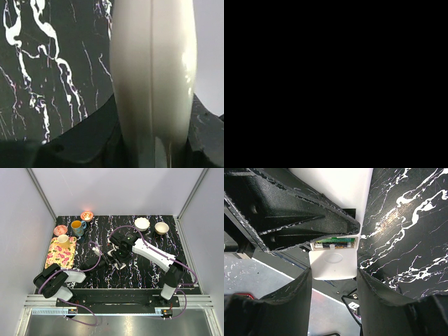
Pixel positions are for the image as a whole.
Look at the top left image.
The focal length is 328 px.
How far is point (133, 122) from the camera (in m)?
0.07
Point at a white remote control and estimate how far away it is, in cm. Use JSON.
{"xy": [151, 54], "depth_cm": 6.1}
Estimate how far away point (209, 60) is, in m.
0.76
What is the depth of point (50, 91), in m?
0.30
